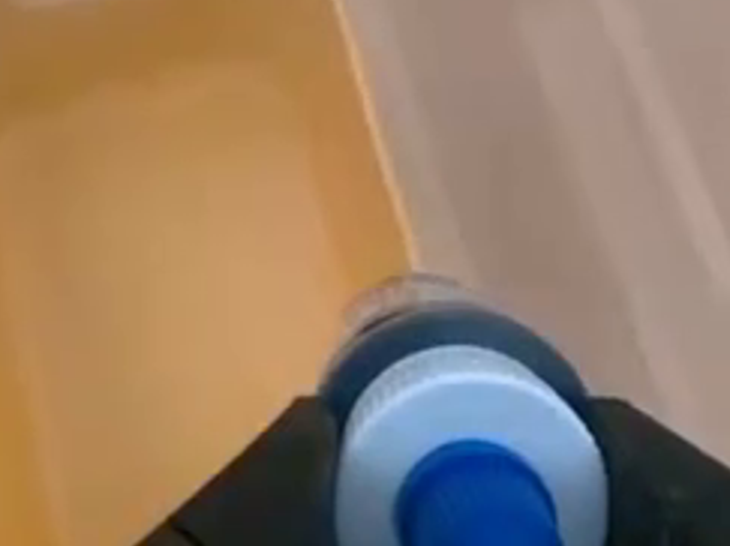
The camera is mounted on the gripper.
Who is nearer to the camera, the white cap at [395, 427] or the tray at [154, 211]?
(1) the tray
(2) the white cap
2
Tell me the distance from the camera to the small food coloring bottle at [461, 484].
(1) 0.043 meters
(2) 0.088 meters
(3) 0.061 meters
2
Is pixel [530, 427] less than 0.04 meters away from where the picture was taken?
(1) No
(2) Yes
1
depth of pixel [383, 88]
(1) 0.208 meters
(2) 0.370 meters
2
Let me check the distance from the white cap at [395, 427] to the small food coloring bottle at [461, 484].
0.009 meters
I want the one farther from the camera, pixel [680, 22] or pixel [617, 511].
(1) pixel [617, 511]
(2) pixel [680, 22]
2
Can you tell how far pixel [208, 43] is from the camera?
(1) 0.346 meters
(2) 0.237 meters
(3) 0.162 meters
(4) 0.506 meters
1
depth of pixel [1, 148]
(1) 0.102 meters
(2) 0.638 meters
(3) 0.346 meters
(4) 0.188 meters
3
